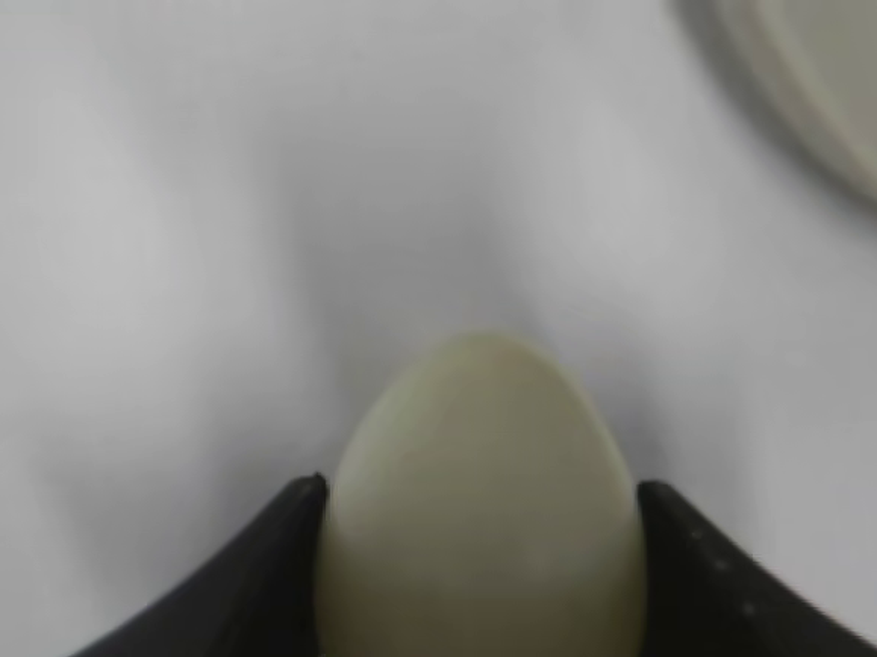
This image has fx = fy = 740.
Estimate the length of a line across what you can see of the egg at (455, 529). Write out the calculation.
Real size ≈ 4.6 cm
Edge pixels: (321, 529), (641, 529)
Size in the image = 641 - 321 = 320 px
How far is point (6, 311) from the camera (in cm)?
14.8
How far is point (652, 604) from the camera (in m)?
0.10
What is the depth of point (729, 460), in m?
0.19
